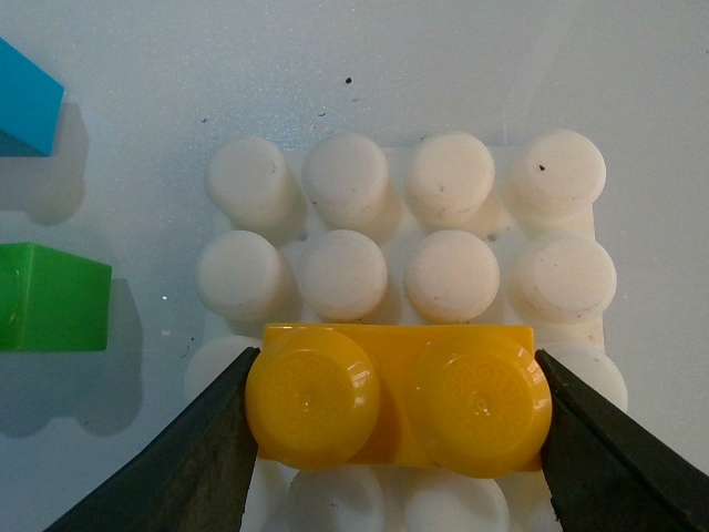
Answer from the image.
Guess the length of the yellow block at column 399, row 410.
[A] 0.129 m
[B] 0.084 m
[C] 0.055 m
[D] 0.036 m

[C]

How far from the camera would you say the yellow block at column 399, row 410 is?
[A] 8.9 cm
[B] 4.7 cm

[A]

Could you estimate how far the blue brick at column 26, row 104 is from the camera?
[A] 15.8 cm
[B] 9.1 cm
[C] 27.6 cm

[A]

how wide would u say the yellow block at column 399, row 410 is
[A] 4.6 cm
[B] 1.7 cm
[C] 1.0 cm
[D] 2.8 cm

[D]

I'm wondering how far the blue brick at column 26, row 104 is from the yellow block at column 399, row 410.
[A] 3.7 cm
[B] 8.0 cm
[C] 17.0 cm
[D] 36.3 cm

[C]

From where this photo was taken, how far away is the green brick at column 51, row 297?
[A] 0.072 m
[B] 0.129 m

[B]

